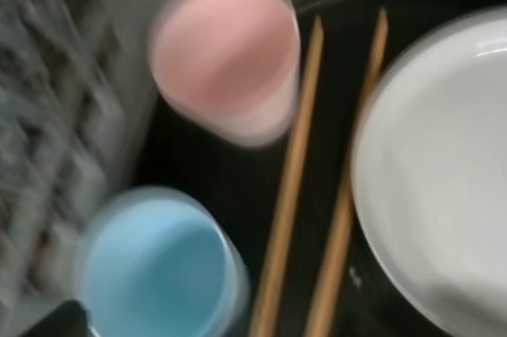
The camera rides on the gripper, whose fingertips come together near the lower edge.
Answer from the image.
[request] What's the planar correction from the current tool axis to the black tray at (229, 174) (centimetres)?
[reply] Move 1.3 centimetres right and 6.5 centimetres down.
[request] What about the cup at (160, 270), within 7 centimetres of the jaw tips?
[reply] No
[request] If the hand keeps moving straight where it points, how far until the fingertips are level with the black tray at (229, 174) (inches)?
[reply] Around 7.9 inches forward.
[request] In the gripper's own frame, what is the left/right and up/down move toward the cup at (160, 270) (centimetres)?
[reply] Move 2.6 centimetres left and 8.4 centimetres down.
